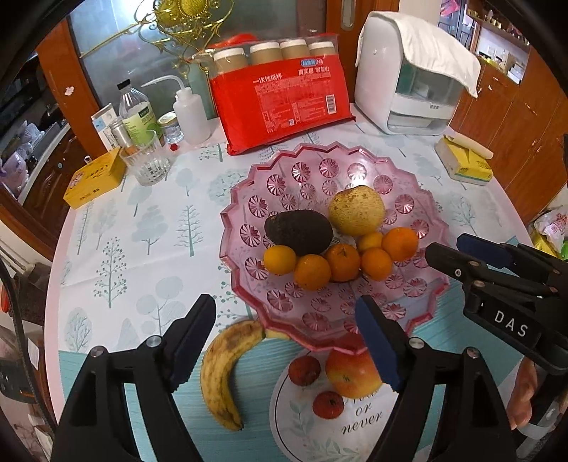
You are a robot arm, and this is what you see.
Give the depth of the banana at (239, 337) relative to the camera.
a) 0.210 metres
b) 0.110 metres
c) 0.058 metres
-> a)
Tell me if the dark avocado would slide into a 0.08 metres opening without touching the sides.
a) No
b) Yes
-> b)
What's the physical length of the dark avocado?
a) 0.038 metres
b) 0.076 metres
-> b)
Is the dark avocado nearer to the camera than the yellow box at (101, 175), or the other way round?
a) the yellow box
b) the dark avocado
-> b)
Camera distance of the white appliance?
a) 0.218 metres
b) 0.315 metres
-> b)
Work out how far the white appliance at (405, 98) is from the dark avocado at (306, 231).
a) 3.615 metres
b) 1.671 metres
c) 0.773 metres
d) 0.357 metres
-> d)
